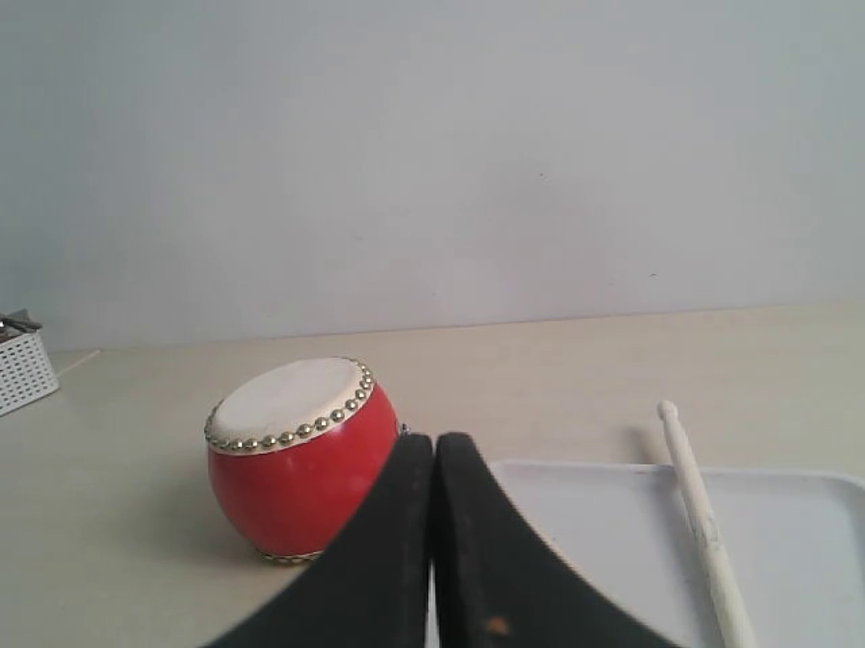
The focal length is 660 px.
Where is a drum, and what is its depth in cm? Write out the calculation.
Pixel: (298, 458)
Edges: (227, 519), (372, 374)
Span in pixels = √((372 − 227)² + (519 − 374)²) = 205 px
Actual span ≈ 12.4 cm
Distance from the camera = focal length × actual span ÷ span in pixels = 660 × 12.4 ÷ 205 = 39.9 cm
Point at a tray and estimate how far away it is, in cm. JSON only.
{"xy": [796, 542], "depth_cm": 37.0}
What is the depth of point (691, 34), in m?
0.56
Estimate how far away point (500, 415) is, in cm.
56.7
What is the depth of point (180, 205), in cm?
82.7
